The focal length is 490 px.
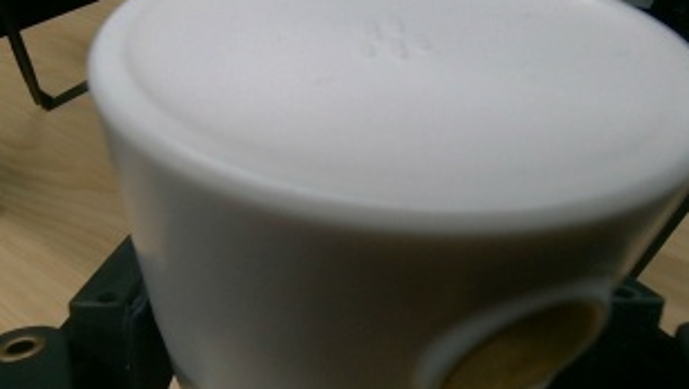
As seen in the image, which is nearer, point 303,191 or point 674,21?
point 303,191

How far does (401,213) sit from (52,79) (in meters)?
0.523

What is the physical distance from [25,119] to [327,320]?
463 mm

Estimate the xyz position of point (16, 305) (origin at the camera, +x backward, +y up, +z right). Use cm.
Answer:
(-26.7, -6.6, -19.4)

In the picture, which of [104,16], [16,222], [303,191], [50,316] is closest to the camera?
[303,191]

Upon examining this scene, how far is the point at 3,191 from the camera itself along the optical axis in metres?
0.336

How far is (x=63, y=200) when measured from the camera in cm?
33.5

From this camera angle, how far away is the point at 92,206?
0.333 meters

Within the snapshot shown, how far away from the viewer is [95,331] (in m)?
0.065

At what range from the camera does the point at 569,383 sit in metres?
0.078

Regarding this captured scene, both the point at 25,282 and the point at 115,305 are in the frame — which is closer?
the point at 115,305

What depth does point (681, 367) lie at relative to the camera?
6.7cm

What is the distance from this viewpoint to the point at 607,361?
74mm

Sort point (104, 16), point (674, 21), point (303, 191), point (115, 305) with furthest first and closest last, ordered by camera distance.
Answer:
point (674, 21)
point (104, 16)
point (115, 305)
point (303, 191)

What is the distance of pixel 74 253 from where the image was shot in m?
0.300

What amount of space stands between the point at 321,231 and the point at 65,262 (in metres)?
0.310

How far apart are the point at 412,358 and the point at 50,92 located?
1.626ft

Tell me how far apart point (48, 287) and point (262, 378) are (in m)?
0.282

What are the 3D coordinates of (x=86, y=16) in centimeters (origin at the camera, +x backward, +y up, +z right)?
(-57.1, 21.9, -31.7)

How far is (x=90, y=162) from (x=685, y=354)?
0.393 metres

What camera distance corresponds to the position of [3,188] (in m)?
0.339

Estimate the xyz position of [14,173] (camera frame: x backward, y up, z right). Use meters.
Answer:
(-0.352, 0.017, -0.256)

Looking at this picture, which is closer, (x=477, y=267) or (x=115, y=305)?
(x=477, y=267)
